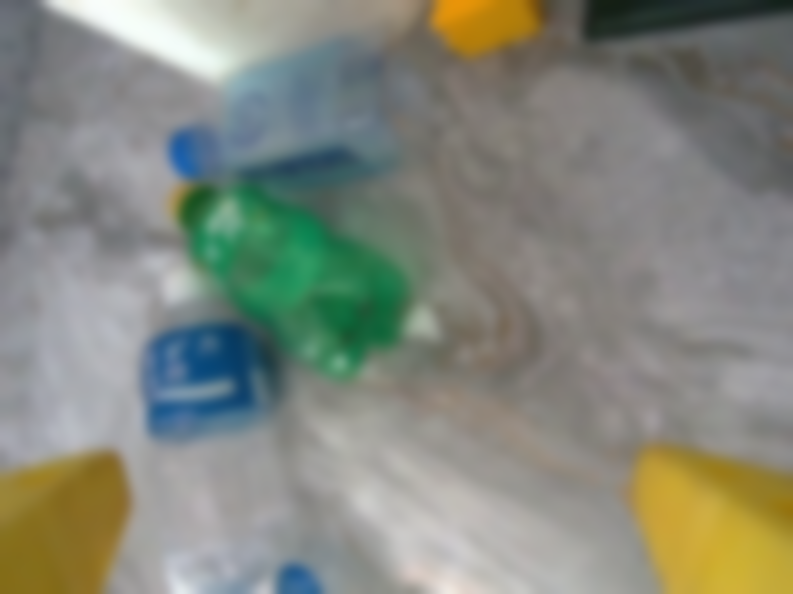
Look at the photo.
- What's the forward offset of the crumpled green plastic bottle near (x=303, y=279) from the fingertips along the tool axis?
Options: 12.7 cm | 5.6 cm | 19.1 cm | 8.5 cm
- 12.7 cm
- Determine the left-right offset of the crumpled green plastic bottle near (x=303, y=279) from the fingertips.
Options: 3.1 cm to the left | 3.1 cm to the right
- 3.1 cm to the left
